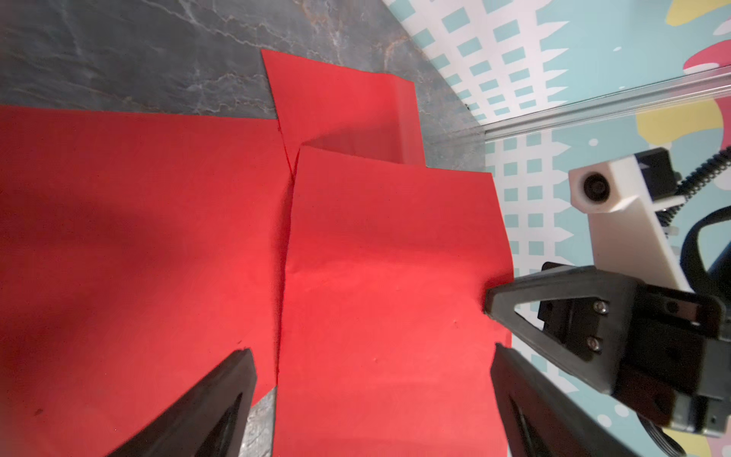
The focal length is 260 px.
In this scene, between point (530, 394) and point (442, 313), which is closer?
point (530, 394)

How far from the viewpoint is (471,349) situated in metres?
0.168

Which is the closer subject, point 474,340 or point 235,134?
point 235,134

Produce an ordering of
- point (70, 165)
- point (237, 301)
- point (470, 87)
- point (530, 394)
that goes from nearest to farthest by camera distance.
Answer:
point (530, 394) < point (70, 165) < point (237, 301) < point (470, 87)

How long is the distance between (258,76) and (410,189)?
11.6 cm

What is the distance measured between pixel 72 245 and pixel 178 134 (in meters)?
0.057

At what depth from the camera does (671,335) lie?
0.138m

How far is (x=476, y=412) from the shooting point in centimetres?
16.7

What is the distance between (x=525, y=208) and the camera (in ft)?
1.989

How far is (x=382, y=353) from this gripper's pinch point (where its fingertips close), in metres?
0.077

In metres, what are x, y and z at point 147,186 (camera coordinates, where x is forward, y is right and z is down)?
(0.111, -0.096, -0.015)

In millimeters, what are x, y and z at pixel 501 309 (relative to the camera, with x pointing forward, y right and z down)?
(160, 83, 52)

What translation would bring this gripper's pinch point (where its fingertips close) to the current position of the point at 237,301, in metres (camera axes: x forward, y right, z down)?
(0.044, -0.072, -0.010)

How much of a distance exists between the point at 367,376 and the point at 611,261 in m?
0.188

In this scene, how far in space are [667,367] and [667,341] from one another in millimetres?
13

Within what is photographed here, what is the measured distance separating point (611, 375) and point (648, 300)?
1.83 inches

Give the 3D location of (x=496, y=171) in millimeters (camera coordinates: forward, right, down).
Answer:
(651, 324, -120)

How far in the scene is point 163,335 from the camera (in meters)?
0.114

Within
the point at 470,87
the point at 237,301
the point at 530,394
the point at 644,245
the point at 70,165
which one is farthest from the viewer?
the point at 470,87

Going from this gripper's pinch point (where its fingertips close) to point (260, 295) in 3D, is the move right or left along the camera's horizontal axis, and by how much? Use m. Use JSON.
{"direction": "left", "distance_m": 0.064}

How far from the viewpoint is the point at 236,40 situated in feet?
0.469

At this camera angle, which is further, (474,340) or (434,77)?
(434,77)

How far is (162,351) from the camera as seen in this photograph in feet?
0.372

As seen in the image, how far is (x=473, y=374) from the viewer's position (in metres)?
0.167

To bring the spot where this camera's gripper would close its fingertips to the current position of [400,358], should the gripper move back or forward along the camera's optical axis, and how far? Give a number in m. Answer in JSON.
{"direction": "forward", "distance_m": 0.072}

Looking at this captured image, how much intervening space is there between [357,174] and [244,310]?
10.6 cm

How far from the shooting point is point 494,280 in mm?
167
